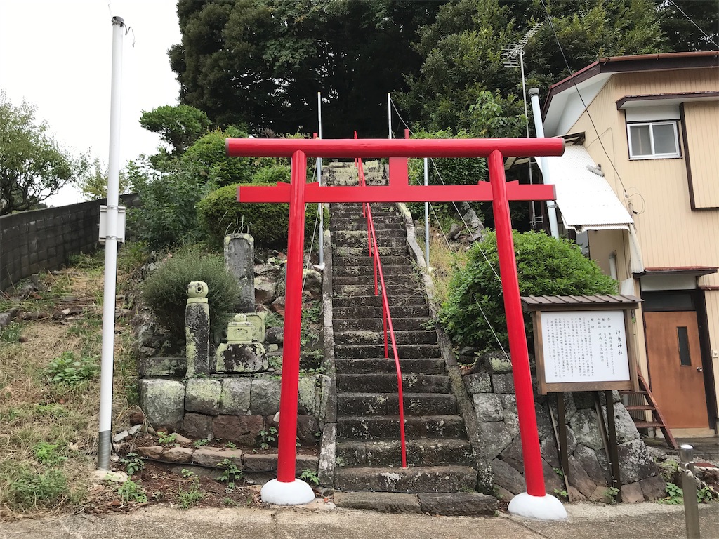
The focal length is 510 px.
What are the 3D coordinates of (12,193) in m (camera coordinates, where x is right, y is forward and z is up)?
(-8.93, 13.03, 1.96)

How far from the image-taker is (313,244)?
9.55 metres

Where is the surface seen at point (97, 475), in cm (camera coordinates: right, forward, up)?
(-258, 497, -203)

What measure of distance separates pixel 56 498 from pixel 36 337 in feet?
11.9

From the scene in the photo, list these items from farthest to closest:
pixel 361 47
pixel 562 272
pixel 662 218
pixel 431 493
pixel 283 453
pixel 361 47 > pixel 662 218 > pixel 562 272 > pixel 431 493 > pixel 283 453

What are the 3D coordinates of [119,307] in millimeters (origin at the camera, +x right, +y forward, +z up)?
(-4080, 8602, -639)

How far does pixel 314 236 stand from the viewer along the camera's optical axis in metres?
9.54

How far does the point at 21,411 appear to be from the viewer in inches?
218

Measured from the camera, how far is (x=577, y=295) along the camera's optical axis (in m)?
6.11

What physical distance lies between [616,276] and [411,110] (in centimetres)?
1024

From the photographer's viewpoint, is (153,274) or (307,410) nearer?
(307,410)

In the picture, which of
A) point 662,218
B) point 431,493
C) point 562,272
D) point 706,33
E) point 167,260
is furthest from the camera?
point 706,33

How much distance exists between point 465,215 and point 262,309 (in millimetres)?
6624

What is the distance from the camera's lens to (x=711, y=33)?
52.1 feet

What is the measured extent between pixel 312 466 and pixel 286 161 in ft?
30.3

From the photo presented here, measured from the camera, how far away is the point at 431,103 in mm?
15844

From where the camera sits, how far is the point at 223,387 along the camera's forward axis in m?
5.86

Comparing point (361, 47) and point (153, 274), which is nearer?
point (153, 274)

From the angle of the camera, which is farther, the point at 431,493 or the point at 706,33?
the point at 706,33

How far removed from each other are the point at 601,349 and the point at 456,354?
1.82m

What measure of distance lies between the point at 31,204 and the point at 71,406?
32.0 feet

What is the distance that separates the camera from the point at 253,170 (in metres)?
12.3

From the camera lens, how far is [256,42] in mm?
19812
